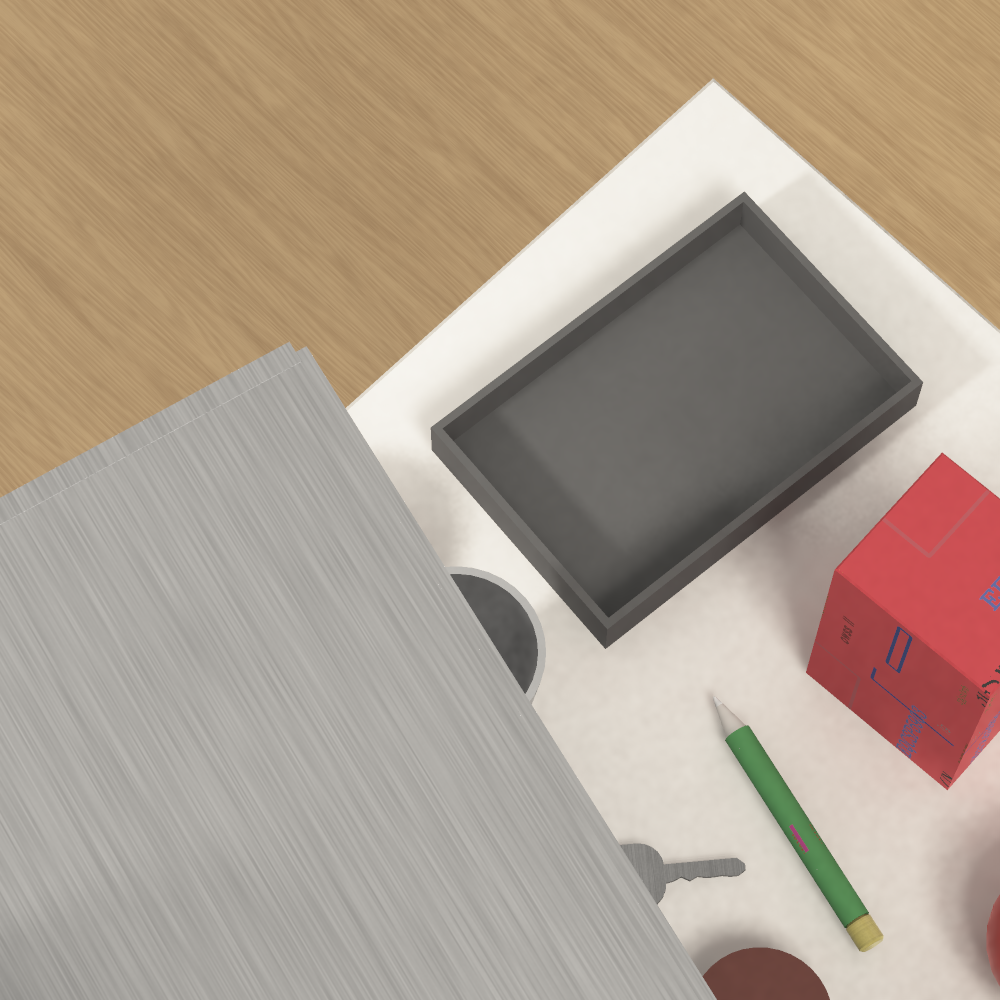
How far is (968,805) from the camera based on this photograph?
130.7 centimetres

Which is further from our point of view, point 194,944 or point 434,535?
point 434,535

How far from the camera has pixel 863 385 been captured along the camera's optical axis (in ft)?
4.488

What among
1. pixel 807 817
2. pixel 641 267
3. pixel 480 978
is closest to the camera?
pixel 480 978

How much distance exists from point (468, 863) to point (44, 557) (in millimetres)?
143

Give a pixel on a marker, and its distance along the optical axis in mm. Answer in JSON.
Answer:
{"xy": [799, 831], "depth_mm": 1292}

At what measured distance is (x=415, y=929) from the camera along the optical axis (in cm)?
86.0

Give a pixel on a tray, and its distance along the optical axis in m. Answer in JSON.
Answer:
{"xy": [675, 418], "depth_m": 1.363}

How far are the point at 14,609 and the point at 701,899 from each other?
47.1cm

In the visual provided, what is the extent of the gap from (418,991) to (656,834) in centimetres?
45.7

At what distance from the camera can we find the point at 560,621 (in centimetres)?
133.4

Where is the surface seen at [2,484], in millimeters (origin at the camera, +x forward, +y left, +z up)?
(2339, 350, 11)

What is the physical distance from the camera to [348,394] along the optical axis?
7.754ft

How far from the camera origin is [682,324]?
1378 millimetres

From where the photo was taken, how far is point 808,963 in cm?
128.5

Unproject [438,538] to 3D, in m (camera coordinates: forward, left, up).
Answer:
(1.347, 0.025, -0.016)

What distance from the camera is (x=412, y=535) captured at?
2.948ft

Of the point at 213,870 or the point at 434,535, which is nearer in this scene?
the point at 213,870

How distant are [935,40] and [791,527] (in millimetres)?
1189
